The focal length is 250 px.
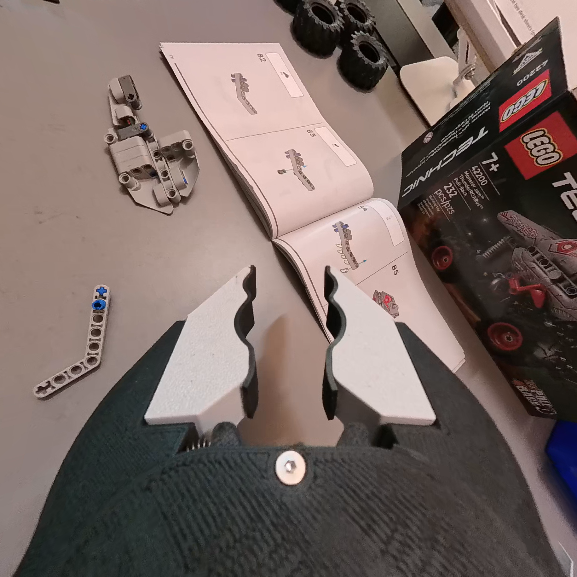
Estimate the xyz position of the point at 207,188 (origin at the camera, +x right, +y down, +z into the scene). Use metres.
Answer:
(-0.065, -0.081, 0.206)

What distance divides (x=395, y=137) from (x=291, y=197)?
0.191 meters

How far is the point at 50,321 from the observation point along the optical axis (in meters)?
0.149

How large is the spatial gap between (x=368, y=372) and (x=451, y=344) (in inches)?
9.17

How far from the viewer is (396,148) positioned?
30.4 cm

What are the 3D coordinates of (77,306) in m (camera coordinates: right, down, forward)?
(-0.128, 0.011, 0.156)

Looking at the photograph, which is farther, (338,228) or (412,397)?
(338,228)

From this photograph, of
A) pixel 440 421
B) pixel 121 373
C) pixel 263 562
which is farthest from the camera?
pixel 121 373

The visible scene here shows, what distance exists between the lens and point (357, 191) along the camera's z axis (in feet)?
0.812

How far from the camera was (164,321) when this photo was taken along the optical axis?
0.170 m

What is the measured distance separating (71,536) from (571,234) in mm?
284

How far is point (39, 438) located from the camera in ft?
0.443

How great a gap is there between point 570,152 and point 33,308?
34.2 centimetres

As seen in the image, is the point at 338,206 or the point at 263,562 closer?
the point at 263,562

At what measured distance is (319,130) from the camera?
0.260 m

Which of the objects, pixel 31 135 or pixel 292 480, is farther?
pixel 31 135

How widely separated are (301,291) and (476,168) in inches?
6.76

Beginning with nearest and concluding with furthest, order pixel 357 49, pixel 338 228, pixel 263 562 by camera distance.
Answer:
pixel 263 562 < pixel 338 228 < pixel 357 49

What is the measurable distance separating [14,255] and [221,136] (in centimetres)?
16.4

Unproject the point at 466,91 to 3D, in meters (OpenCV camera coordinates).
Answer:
(0.268, -0.298, 0.383)

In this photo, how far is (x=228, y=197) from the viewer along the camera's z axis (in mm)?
210

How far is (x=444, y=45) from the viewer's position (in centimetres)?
41.5

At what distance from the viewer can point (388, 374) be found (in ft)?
0.238
